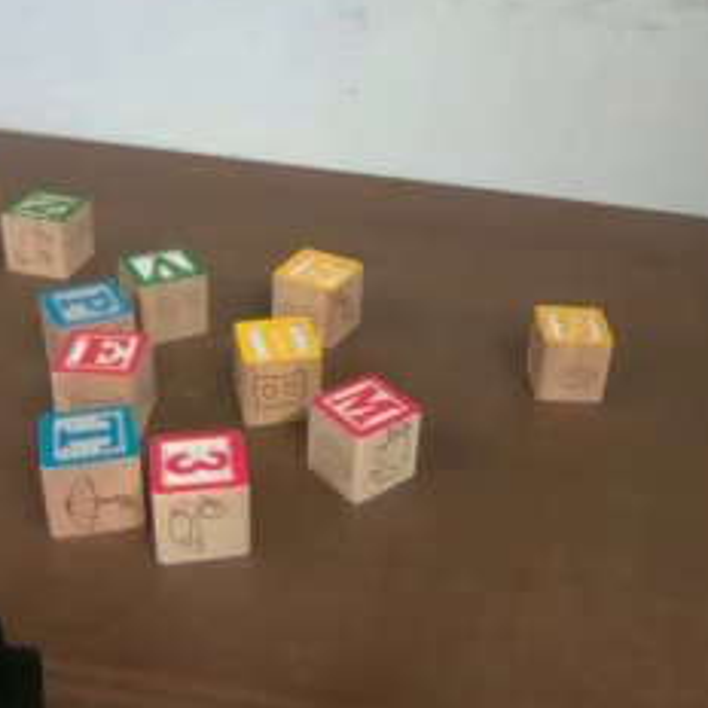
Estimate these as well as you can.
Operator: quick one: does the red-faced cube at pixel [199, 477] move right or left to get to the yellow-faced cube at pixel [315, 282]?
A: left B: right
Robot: B
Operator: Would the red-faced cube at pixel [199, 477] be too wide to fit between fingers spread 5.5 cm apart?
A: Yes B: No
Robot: B
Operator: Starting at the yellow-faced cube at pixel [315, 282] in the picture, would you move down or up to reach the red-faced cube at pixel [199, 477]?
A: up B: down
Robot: B
